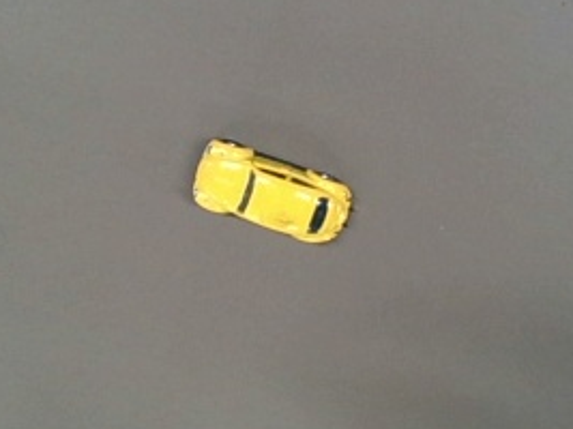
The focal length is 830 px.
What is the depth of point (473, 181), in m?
0.569
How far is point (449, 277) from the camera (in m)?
0.583
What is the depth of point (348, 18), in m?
0.552
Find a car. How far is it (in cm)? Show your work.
Location: (256, 187)
Edge pixels: (197, 168), (348, 218)
Apparent span = √((348 − 197)² + (218 − 168)²) = 159 px
Real span ≈ 10.6 cm
Depth = focal length × real span / apparent span = 830 × 10.6 / 159 = 55.3 cm
